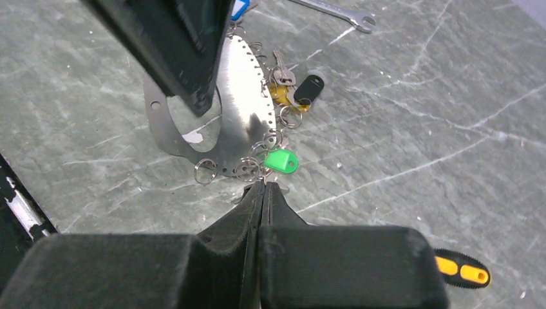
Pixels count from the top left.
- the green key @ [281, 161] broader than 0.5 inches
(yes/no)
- Yes.
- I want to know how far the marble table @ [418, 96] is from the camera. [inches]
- Close to 13.7 inches.
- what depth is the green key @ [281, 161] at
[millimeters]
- Depth: 264 millimeters.
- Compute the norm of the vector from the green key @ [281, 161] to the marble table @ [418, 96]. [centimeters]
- It comes to 20.7 centimeters.
